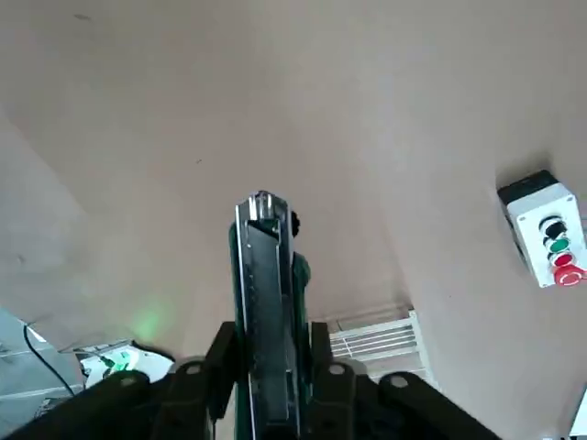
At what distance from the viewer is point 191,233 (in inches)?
22.96

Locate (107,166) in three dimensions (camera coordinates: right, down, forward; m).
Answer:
(-0.270, -0.085, 0.510)

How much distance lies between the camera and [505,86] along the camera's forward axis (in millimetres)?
429

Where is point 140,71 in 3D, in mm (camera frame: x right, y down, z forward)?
(-187, -186, 428)

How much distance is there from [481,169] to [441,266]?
191 millimetres

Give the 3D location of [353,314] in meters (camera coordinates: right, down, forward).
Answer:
(0.116, 0.178, 0.703)

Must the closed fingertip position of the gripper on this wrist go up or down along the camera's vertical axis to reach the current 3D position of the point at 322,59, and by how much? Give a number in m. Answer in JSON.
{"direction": "up", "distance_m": 0.245}

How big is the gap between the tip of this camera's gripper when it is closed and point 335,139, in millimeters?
366

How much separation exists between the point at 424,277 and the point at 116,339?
656 millimetres

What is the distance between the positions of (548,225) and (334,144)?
304 millimetres

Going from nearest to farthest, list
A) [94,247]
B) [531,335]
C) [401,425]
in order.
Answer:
[401,425] → [94,247] → [531,335]

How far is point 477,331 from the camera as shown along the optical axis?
0.73m

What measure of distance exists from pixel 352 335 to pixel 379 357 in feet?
0.34

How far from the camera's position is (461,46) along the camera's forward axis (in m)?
0.40

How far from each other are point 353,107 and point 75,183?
1.376 feet

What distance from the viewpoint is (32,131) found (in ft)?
1.57

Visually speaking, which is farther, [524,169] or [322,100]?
[524,169]

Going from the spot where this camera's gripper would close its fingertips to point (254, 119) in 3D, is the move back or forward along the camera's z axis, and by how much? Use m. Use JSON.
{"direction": "forward", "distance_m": 0.306}

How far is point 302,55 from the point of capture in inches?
16.25

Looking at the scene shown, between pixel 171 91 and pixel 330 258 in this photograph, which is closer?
pixel 171 91

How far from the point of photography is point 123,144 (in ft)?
1.60

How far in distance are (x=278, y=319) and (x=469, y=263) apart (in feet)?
1.85

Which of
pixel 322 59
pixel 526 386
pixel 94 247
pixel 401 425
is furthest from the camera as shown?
pixel 526 386

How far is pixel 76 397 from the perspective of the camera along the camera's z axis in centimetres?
9.6

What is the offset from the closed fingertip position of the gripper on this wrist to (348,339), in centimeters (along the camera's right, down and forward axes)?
(12.1, 19.0, 59.1)

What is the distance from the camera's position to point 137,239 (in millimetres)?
595

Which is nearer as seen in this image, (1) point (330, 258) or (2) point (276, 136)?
(2) point (276, 136)
